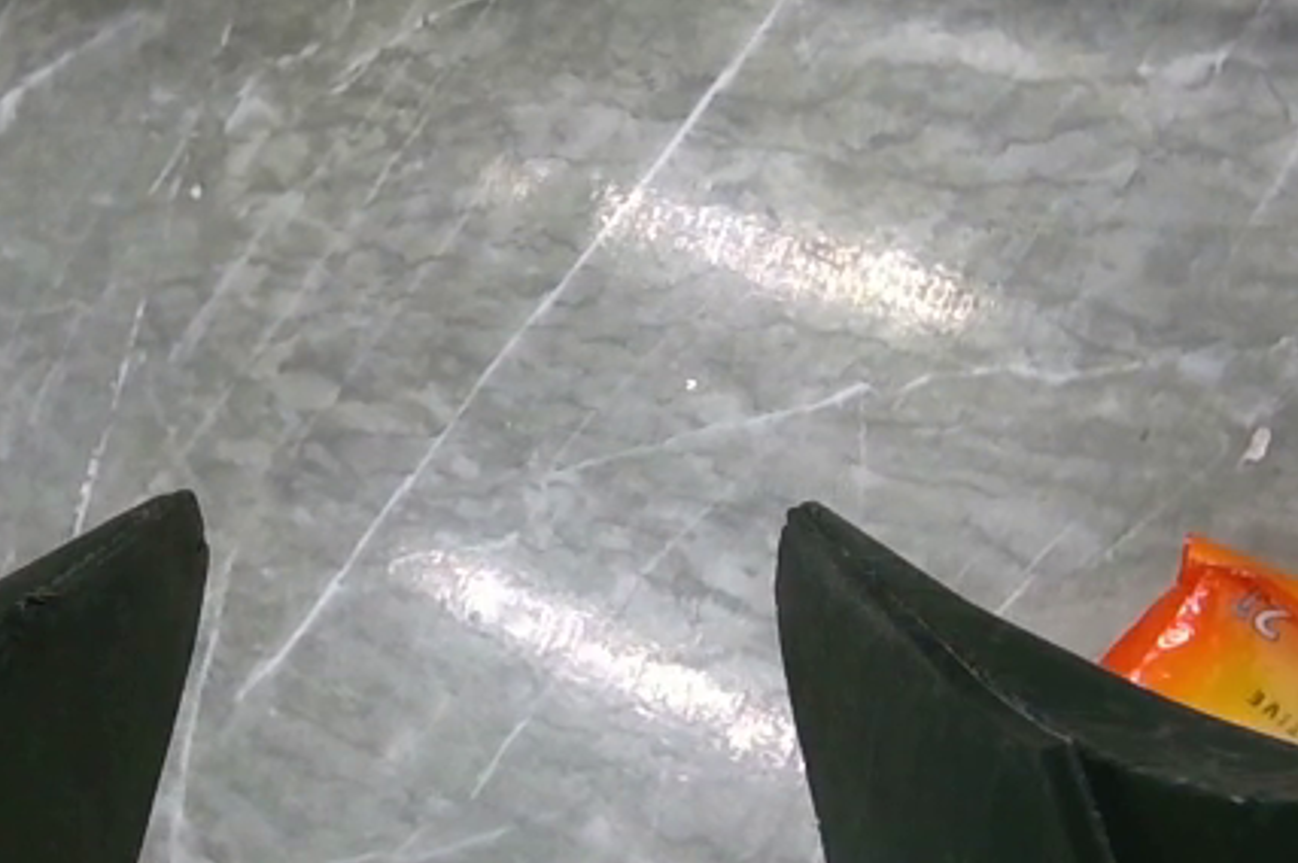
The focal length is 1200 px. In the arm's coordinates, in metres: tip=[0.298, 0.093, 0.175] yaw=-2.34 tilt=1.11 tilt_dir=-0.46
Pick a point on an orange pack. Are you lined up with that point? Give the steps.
Orange pack: at (1253, 645)
Going straight down, the gripper lands at: (869, 538)
Error right in the image: about 0.080 m
Error up in the image: about -0.022 m
Image right, in the arm's axes = (cos(yaw), sin(yaw)) = (cos(-2.34), sin(-2.34)) = (-0.696, -0.718)
Image up, in the arm's axes = (-sin(yaw), cos(yaw)) = (0.718, -0.696)
Move = error right * image right + error up * image up = 0.080 * (-0.696, -0.718) + (-0.022) * (0.718, -0.696) = (-0.071, -0.042) m
Target = tip + move = (0.298, 0.093) + (-0.071, -0.042) = (0.227, 0.051) m
Distance to move = sqrt((-0.071)^2 + (-0.042)^2) = 0.082 m
Lined up (within 0.02 m)? 0.082 >= 0.02, so no
